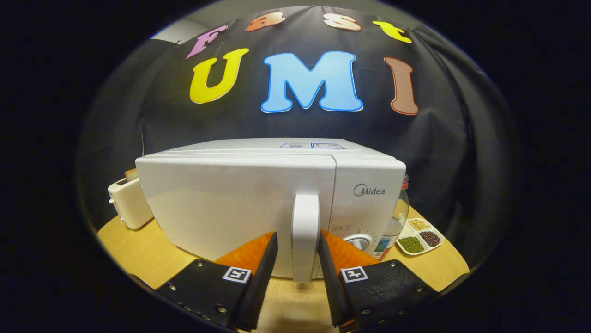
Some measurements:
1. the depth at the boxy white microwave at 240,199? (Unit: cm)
12.8 centimetres
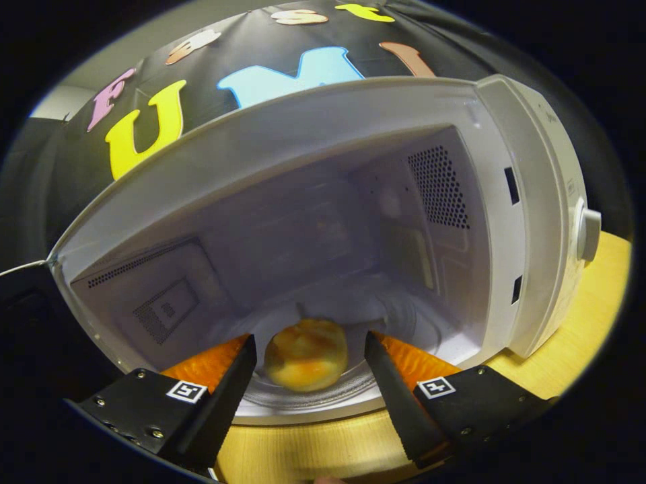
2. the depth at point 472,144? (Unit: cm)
8.0 centimetres
